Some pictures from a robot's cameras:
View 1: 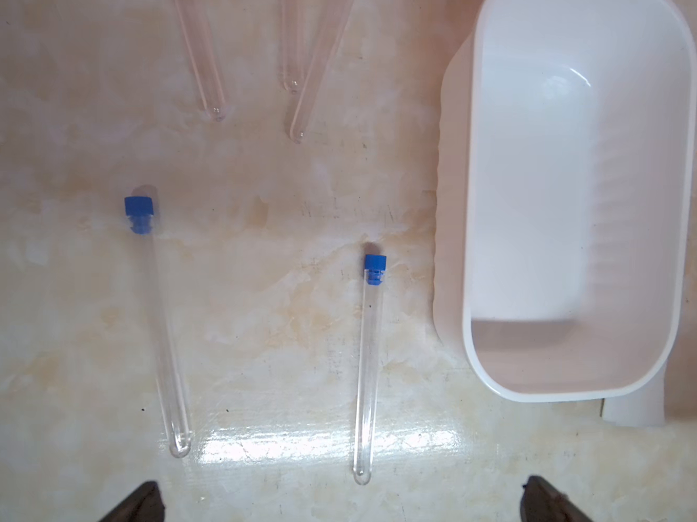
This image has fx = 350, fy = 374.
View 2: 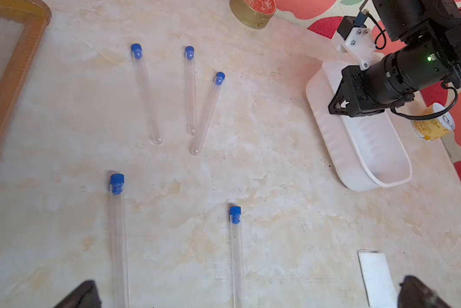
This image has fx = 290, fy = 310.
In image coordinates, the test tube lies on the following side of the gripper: left.
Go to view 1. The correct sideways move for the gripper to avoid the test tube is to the right.
